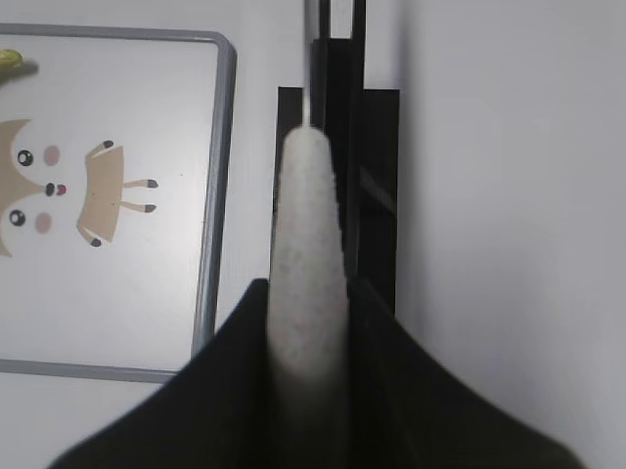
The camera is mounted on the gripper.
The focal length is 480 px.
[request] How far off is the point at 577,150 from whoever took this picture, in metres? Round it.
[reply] Depth: 0.31 metres.
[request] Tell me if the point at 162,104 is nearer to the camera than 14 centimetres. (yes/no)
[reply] No.
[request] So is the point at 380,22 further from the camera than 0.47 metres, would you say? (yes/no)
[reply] No.
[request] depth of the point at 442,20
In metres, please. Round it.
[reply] Approximately 0.32 metres.
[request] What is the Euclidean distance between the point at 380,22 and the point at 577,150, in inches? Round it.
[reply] Roughly 6 inches.
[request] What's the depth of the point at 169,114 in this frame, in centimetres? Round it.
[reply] Somewhere near 31 centimetres.
